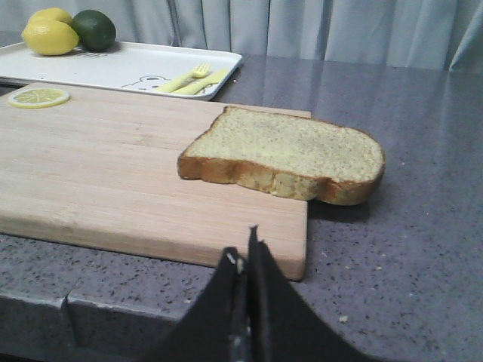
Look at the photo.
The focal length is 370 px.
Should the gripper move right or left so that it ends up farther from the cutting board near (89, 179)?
right
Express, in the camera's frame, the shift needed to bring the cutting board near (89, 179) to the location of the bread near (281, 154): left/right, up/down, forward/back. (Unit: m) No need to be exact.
0.14 right / 0.02 up / 0.01 forward
